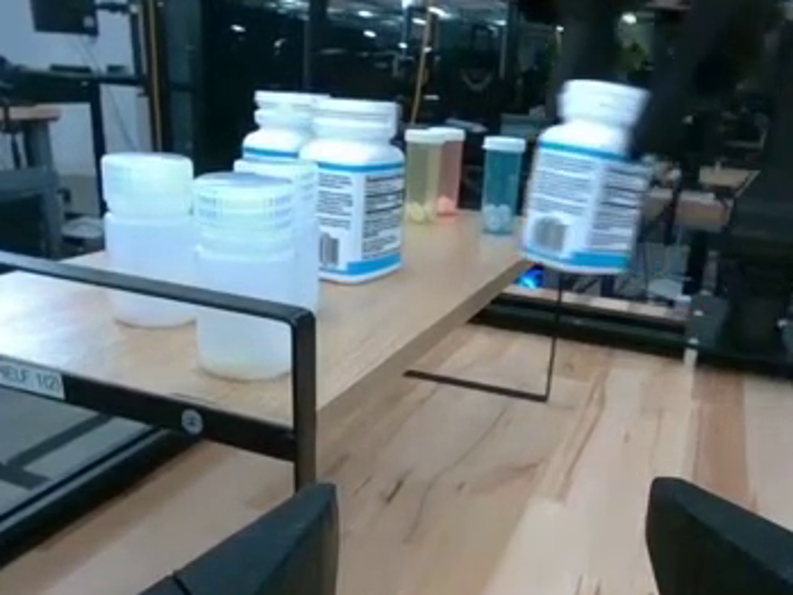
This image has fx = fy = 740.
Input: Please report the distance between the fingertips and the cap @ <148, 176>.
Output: 20.6 cm
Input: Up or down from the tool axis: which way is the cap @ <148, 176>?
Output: Up
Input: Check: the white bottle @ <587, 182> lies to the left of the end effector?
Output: No
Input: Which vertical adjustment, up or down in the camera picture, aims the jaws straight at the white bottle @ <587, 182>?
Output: Up
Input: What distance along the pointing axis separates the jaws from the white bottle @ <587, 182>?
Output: 25.1 cm
